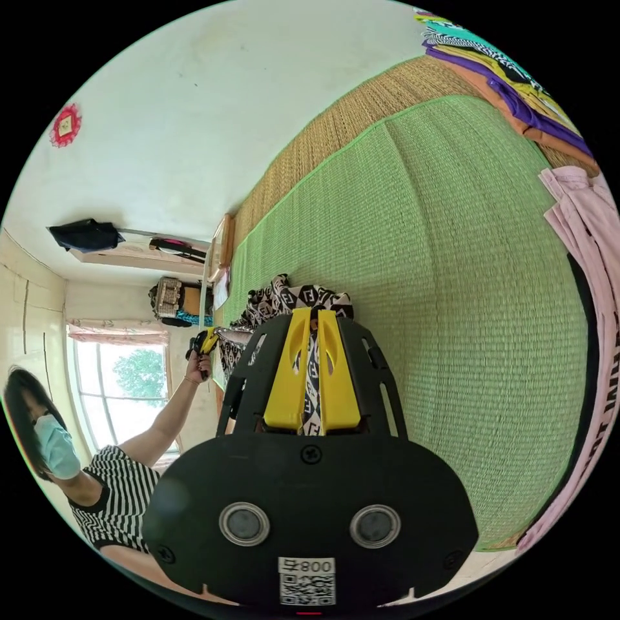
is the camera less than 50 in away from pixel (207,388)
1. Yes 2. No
2. No
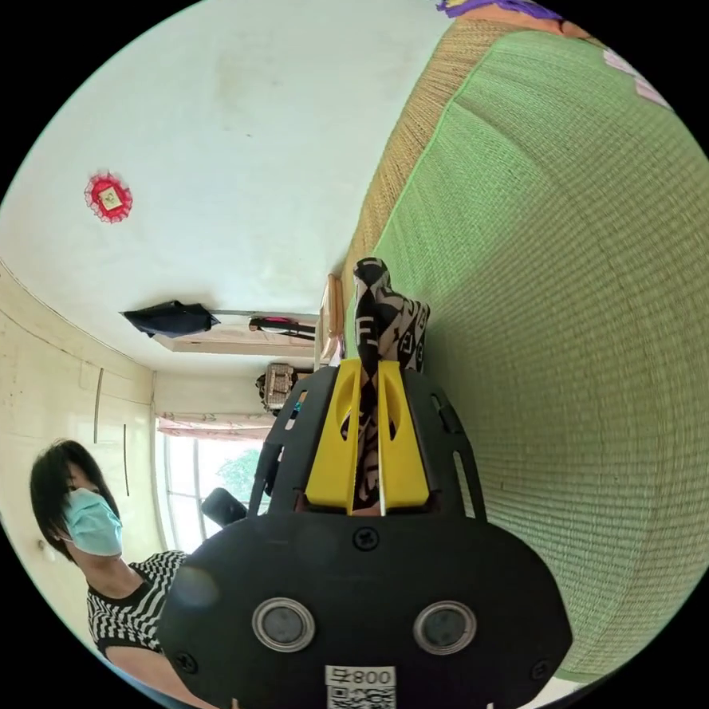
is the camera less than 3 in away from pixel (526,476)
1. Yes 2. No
2. No
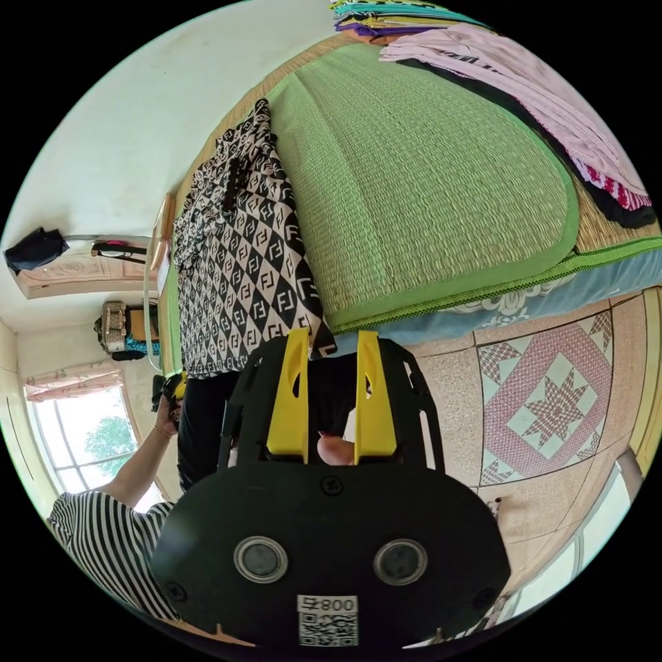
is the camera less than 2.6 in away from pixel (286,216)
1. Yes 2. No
2. No
